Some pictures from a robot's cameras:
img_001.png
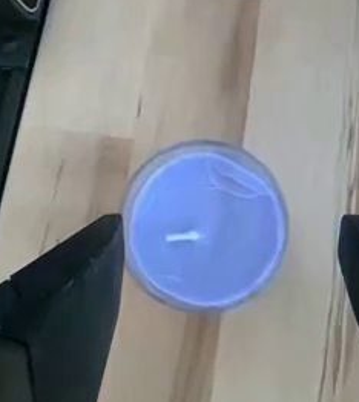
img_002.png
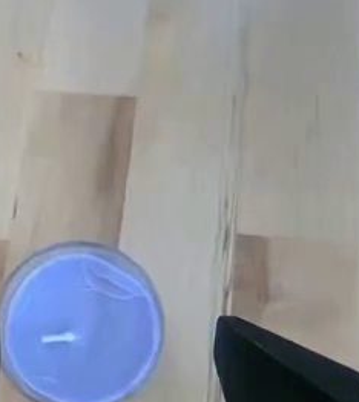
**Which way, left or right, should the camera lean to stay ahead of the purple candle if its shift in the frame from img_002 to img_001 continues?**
right

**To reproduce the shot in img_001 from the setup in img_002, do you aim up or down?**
down

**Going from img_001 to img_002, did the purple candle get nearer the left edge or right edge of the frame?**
left edge

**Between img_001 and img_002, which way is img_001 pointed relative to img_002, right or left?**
left

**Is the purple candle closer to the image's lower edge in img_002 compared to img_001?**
yes

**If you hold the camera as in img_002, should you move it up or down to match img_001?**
down

